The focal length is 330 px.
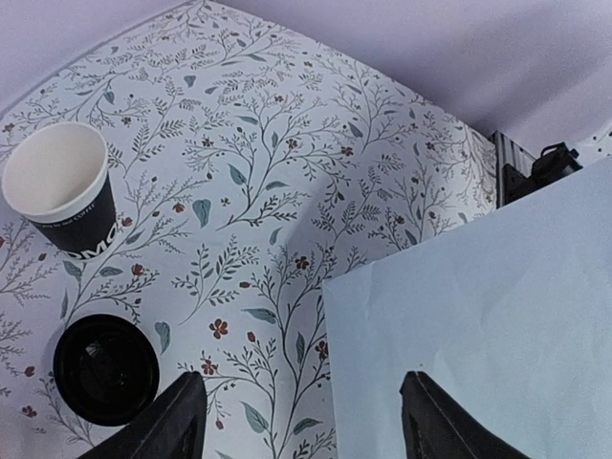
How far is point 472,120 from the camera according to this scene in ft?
2.032

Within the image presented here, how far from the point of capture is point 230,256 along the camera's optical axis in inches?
12.05

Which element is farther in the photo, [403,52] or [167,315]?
[403,52]

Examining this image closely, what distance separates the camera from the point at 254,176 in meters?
0.363

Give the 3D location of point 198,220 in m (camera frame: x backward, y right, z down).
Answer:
(-0.316, -0.105, -0.005)

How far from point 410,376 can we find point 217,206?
0.278 m

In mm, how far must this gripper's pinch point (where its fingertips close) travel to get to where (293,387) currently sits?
188

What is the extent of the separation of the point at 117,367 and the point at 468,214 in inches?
18.34

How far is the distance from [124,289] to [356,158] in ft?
1.046

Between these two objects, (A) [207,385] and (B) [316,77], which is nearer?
(A) [207,385]

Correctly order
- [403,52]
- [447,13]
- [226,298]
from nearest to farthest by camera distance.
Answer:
[226,298], [447,13], [403,52]

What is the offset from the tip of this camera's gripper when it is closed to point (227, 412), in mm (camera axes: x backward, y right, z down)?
(-140, -63, 103)

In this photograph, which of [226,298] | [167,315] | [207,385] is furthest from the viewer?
[226,298]

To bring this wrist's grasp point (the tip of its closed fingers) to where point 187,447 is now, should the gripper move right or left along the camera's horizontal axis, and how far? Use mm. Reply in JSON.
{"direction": "left", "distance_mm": 34}

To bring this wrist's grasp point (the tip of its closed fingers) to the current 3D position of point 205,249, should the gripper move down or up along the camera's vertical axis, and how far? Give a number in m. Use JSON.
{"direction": "up", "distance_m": 0.029}

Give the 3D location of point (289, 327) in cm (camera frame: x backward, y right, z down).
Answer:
(-28.6, -1.3, 9.3)

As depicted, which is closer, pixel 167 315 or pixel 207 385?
pixel 207 385

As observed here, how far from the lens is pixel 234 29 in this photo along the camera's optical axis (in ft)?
1.730

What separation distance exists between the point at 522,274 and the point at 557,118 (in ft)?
2.074

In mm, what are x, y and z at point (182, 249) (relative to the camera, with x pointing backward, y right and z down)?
(-296, -115, 23)

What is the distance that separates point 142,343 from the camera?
0.224 metres

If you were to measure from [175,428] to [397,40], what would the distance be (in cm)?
67.8

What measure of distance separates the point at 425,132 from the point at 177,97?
1.279 ft

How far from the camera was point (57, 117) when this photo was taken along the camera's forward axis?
0.329 meters

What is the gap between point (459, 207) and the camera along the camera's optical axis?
434 mm

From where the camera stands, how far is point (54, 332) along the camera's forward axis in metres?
0.220

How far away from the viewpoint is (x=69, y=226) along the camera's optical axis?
0.640 feet
